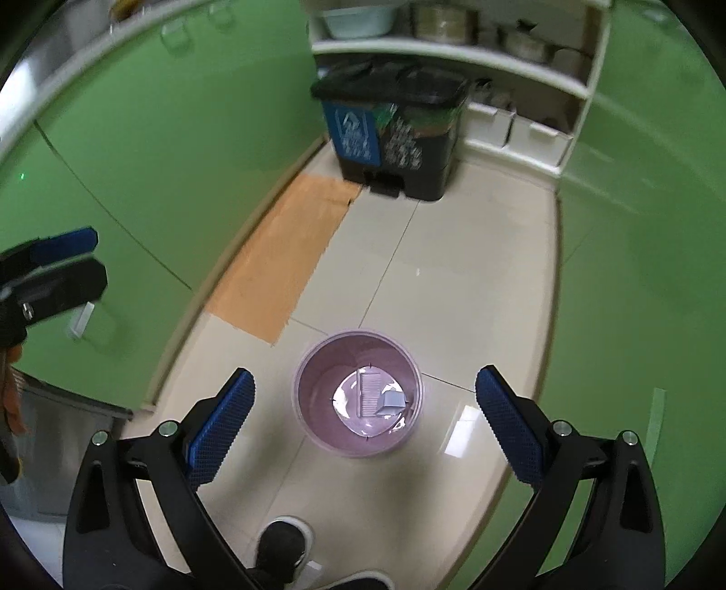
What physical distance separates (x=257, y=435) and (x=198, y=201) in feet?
2.02

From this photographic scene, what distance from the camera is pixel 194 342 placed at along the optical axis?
28.36 inches

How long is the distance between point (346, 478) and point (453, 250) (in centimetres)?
64.1

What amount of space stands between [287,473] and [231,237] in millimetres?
690

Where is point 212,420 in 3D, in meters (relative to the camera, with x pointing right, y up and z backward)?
(-0.048, -0.041, -0.073)

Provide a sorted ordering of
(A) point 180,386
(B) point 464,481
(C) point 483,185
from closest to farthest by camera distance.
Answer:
(B) point 464,481 → (A) point 180,386 → (C) point 483,185

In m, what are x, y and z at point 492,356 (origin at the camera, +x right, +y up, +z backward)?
(0.307, -0.150, -0.601)

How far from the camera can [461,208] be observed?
31.83 inches

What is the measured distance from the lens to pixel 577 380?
1.179 ft

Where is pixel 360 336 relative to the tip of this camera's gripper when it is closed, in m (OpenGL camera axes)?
(-0.005, -0.037, -0.348)

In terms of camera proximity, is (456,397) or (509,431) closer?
(509,431)

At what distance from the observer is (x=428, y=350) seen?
633mm

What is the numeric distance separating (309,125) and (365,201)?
0.40m

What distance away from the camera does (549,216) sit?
75.9 cm

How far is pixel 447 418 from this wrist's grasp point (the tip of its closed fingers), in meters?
0.52

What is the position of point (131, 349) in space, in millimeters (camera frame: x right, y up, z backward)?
(-603, -146, -533)

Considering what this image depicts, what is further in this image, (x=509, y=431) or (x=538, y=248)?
(x=538, y=248)

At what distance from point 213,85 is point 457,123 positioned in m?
0.66

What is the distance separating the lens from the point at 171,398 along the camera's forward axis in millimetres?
647

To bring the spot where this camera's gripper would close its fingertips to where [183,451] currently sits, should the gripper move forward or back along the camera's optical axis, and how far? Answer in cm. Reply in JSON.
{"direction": "back", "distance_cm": 7.0}

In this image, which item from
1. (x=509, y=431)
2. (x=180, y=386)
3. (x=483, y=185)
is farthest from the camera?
(x=483, y=185)

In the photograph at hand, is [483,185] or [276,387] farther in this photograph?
[483,185]

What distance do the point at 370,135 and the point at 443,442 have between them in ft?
2.57

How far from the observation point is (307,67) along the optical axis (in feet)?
2.40

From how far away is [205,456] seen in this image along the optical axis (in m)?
0.06

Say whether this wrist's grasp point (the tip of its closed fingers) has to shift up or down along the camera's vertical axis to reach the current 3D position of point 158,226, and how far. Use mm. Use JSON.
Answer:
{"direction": "up", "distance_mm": 197}

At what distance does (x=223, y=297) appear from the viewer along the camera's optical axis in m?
0.78
